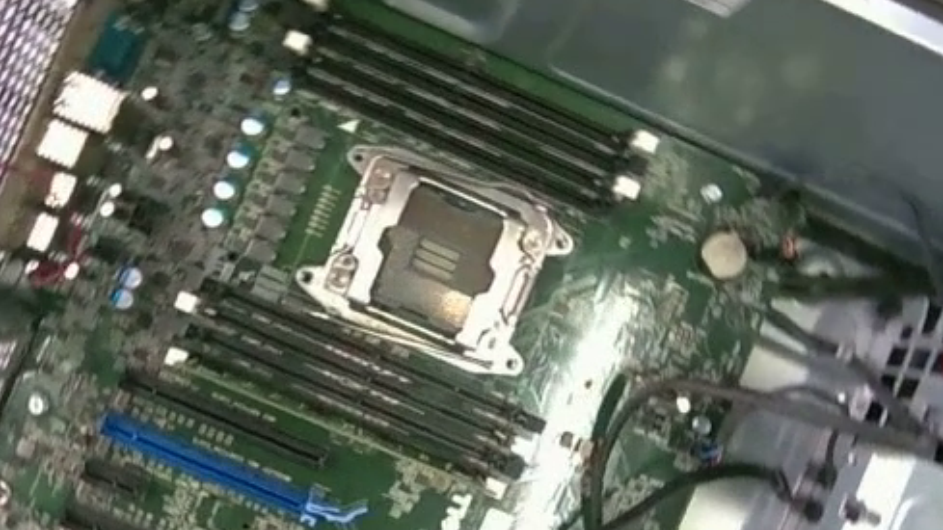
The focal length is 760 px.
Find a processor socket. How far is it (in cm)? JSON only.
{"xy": [438, 253], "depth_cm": 32.5}
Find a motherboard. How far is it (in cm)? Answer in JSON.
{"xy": [351, 282], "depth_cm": 31.8}
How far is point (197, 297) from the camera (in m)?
0.306
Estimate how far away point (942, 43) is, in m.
0.183
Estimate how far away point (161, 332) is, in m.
0.320
